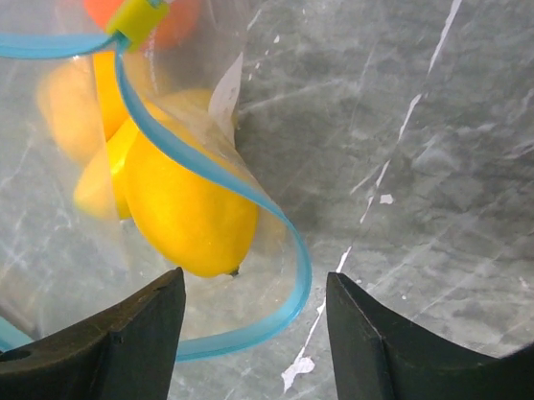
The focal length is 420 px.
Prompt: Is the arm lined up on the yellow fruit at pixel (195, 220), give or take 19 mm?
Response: no

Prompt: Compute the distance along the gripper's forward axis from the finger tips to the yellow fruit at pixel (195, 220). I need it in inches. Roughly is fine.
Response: approx. 2 in

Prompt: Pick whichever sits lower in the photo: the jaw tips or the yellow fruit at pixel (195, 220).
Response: the jaw tips

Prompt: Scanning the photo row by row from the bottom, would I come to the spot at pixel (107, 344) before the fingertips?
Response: yes

